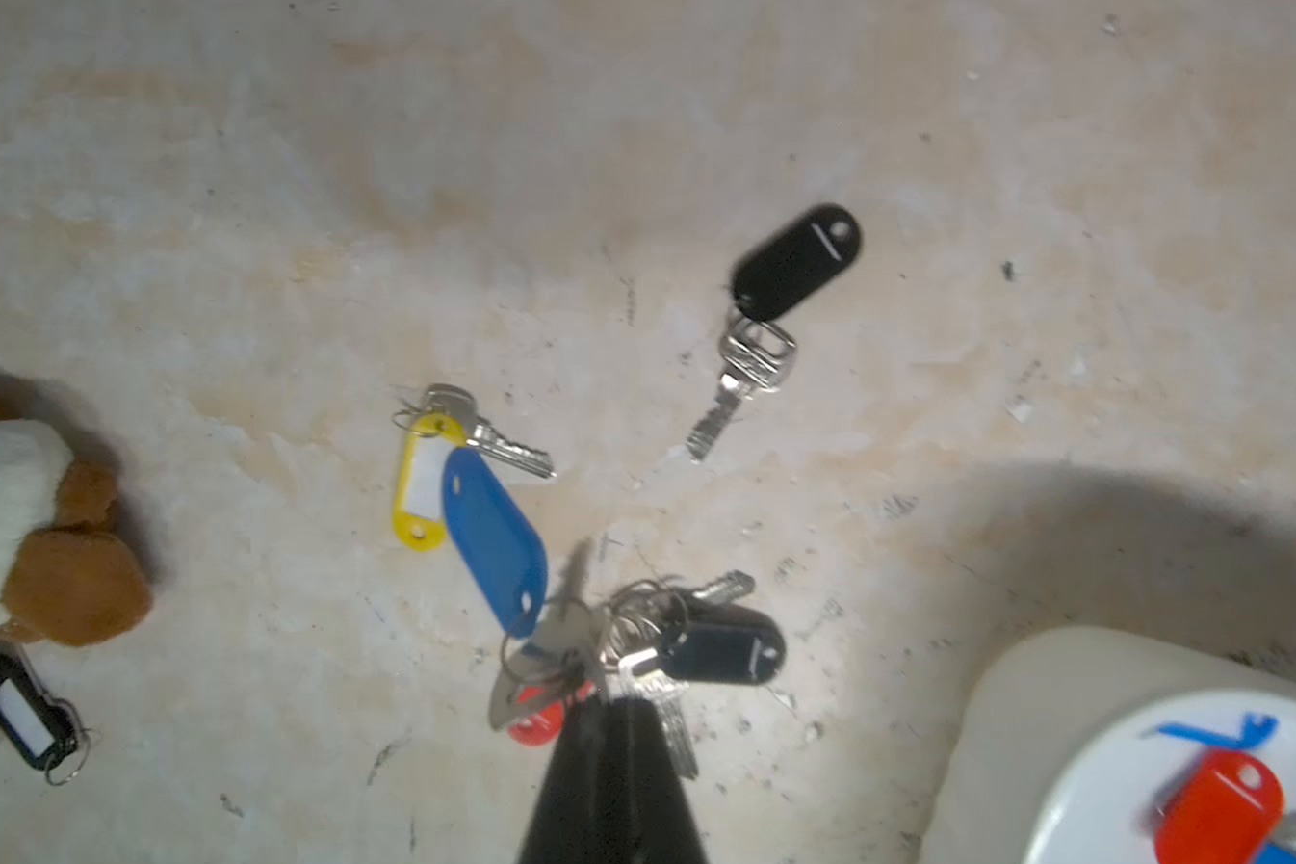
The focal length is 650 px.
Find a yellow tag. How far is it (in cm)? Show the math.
Position in the image: (435, 435)
Edge pixels: (413, 548), (441, 414)
Apparent size = sqrt((441 - 413)^2 + (548 - 414)^2) = 137 px
True size ≈ 4.9 cm
Depth = focal length * true size / apparent size = 650 * 4.9 / 137 = 23.2 cm
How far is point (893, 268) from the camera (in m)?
0.223
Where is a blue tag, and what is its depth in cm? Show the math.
Position in the image: (493, 536)
Edge pixels: (449, 457), (538, 614)
Apparent size = sqrt((538 - 449)^2 + (614 - 457)^2) = 180 px
True size ≈ 6.3 cm
Depth = focal length * true size / apparent size = 650 * 6.3 / 180 = 22.8 cm
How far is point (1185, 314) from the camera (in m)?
0.218
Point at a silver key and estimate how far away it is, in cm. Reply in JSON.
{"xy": [757, 363], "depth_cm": 22.8}
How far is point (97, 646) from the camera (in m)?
0.253
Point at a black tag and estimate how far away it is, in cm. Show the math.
Position in the image: (815, 247)
Edge pixels: (736, 306), (854, 220)
Apparent size = sqrt((854 - 736)^2 + (306 - 220)^2) = 146 px
True size ≈ 4.9 cm
Depth = focal length * true size / apparent size = 650 * 4.9 / 146 = 21.8 cm
